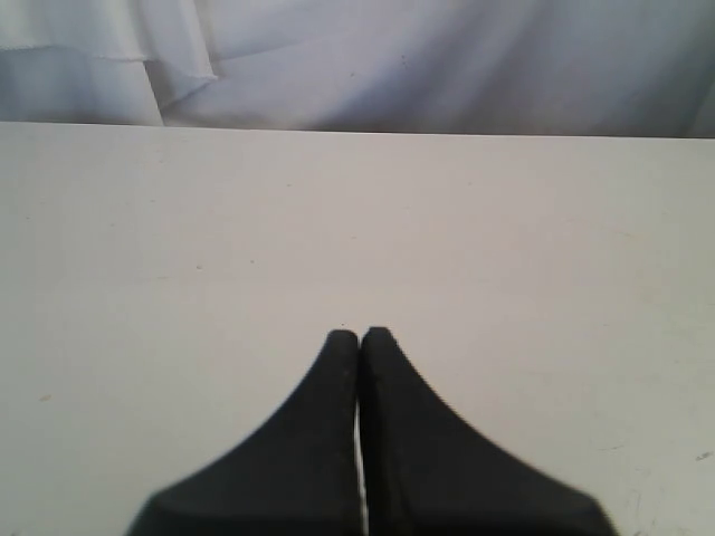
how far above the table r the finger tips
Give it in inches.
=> approximately 6.8 inches
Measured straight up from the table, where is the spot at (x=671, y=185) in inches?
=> approximately 0.0 inches
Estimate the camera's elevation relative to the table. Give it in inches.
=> approximately 10.5 inches
